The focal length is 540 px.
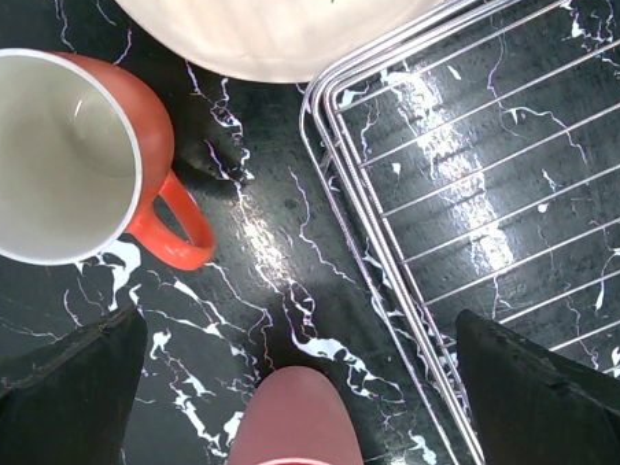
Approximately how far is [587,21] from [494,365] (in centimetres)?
24.3

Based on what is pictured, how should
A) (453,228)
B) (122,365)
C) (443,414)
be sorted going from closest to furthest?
(122,365) < (453,228) < (443,414)

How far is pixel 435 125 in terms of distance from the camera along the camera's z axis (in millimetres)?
300

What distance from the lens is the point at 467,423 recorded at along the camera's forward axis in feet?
1.166

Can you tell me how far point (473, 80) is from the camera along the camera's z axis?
0.293m

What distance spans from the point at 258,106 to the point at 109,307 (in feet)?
0.508

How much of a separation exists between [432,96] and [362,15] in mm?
58

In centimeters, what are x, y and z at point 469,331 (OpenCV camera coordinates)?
(4.1, 2.5, 13.7)

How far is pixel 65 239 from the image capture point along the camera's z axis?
8.90 inches

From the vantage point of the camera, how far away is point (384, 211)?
1.031ft

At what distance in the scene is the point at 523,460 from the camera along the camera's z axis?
0.337 feet

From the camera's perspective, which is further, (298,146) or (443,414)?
(443,414)

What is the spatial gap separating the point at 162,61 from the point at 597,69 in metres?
0.236

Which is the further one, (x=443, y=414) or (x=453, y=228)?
(x=443, y=414)

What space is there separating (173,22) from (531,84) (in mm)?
193

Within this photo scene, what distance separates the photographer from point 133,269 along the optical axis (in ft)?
1.059

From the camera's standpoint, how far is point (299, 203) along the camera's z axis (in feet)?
1.024

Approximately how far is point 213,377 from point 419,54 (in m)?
0.232

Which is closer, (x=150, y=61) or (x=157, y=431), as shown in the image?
(x=150, y=61)

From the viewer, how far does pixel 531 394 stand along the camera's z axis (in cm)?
10.0

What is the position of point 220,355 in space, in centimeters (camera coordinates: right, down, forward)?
(-5.8, 7.9, 34.0)

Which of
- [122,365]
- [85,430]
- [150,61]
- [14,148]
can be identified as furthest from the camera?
[150,61]

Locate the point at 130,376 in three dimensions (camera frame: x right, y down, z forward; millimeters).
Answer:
(-46, 37, 134)
